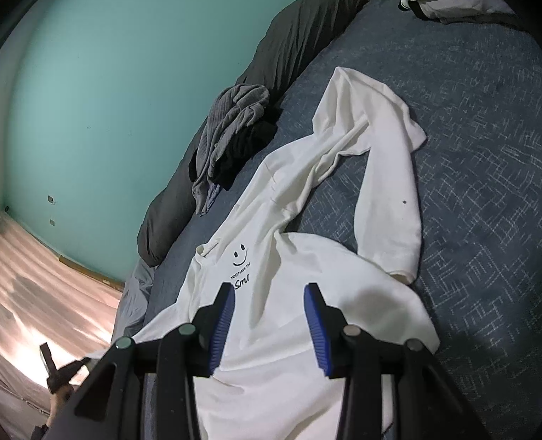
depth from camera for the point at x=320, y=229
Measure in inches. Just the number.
9.6
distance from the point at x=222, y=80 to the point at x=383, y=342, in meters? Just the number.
1.236
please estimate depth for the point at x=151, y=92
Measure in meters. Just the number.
0.941
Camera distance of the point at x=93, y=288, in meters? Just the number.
1.545
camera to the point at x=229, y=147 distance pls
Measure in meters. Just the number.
0.670
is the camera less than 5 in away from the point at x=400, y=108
nope
